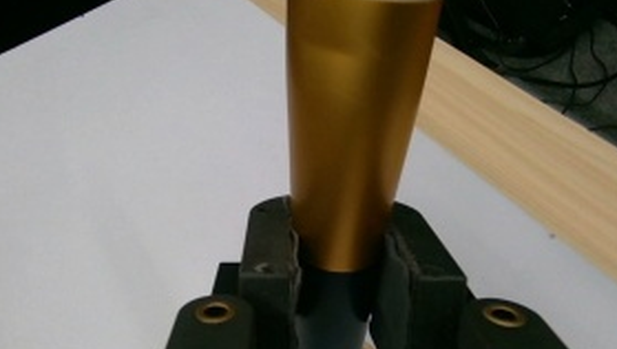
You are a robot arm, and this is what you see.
How far is the surface at (454, 14) from where the picture was taken in millimeters? Leave out the unit. -> 1450
What's farther from the viewpoint: the surface at (474, 341) or the surface at (158, 80)? -> surface at (158, 80)
If I'm looking through this camera, how far away is the surface at (441, 206) in millimeters? Leave out the unit. -> 281
